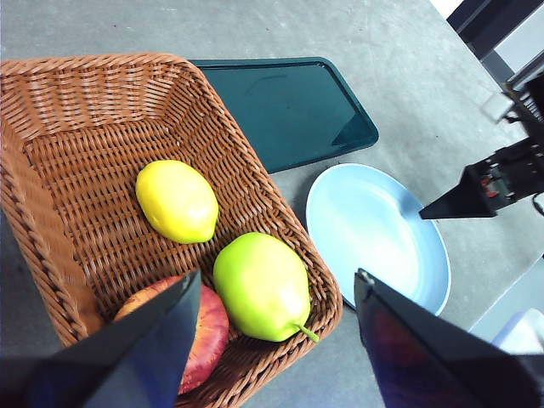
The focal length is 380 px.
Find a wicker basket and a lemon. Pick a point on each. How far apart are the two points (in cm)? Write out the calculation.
Wicker basket: pixel (103, 94), depth ≈ 34.6 cm
Lemon: pixel (177, 201), depth ≈ 29.4 cm
Offset in the image plane ≈ 12.4 cm
Depth offset = 34.6 − 29.4 = 5.2 cm
Distance = √(offset in the image plane² + depth offset²) = √(12.4² + 5.2²) = 13.4 cm
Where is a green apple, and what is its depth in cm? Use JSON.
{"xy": [262, 286], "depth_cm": 27.3}
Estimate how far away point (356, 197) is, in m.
0.49
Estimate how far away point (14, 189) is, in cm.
24.7
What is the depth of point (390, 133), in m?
0.60
